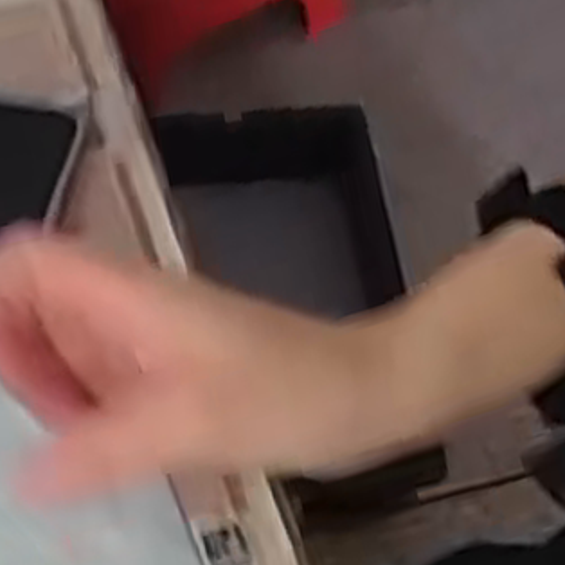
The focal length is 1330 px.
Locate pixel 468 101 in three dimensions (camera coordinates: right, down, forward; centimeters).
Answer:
(24.5, -23.9, 181.1)

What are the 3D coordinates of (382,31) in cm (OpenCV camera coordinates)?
(12.8, -32.6, 176.7)

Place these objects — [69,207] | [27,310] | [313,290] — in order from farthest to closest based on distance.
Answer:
[313,290] > [69,207] > [27,310]

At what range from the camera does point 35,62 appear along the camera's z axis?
535mm

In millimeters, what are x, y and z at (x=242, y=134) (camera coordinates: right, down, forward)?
(-44, -157, 1418)

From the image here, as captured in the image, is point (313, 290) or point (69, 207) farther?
point (313, 290)

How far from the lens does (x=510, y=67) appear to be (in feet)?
6.036

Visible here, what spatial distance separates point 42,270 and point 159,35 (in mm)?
1233

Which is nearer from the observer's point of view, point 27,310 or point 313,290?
point 27,310

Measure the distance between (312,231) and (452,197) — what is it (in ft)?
1.318

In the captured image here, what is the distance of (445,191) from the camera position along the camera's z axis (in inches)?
69.27

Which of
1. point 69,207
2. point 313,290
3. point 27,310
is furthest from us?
point 313,290

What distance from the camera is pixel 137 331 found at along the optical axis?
1.167 ft

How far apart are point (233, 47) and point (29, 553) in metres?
1.264

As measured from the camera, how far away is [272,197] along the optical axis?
1.413 m

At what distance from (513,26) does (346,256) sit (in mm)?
590

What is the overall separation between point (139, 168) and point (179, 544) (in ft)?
0.536

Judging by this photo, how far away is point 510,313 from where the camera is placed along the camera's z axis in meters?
0.395

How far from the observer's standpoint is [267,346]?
13.97 inches

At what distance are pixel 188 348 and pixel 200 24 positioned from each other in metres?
1.278

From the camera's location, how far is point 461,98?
1.809m

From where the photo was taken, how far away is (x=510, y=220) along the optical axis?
1.345 ft
